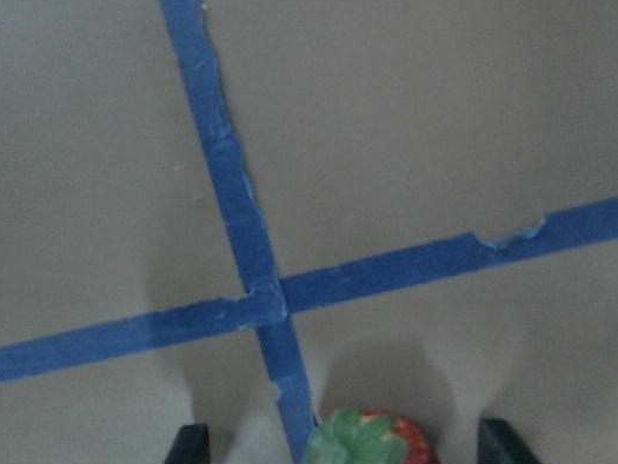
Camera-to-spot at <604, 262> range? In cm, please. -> 13.3
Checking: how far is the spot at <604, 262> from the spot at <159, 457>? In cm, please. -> 12.6
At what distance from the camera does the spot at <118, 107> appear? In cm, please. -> 13.3
